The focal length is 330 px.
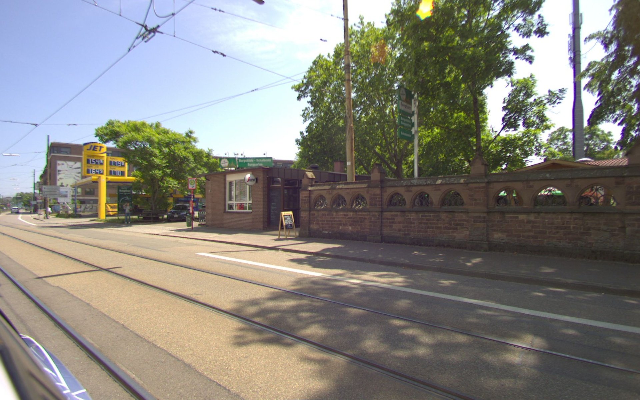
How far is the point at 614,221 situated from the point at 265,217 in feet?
46.8

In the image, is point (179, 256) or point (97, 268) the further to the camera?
point (179, 256)

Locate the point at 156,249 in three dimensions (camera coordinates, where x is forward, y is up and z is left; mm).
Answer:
(13012, -1939, 6217)

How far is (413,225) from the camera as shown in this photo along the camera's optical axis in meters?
11.2

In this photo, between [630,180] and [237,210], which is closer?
[630,180]

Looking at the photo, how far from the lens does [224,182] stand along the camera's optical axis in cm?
2058

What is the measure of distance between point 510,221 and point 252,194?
13597 mm

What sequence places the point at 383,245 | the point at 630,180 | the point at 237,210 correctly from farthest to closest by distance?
the point at 237,210, the point at 383,245, the point at 630,180

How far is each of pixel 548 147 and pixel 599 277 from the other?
23.0 feet

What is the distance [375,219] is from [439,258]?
2956 millimetres

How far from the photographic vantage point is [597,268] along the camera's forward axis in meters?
7.79

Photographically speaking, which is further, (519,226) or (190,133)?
(190,133)

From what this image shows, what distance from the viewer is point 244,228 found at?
752 inches

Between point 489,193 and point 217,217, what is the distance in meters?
15.9

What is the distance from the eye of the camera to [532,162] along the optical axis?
40.6 ft

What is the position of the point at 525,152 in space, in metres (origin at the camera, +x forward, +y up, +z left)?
(12.28, 1.68, -7.77)

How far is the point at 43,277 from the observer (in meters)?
7.59

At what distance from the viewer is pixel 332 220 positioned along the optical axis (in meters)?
13.5

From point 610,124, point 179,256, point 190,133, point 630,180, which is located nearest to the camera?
point 630,180

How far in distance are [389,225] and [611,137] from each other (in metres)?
83.6

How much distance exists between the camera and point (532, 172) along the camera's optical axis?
33.7 feet

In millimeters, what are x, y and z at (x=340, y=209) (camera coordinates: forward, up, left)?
(13440, -412, -1034)

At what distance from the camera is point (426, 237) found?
10.9 metres
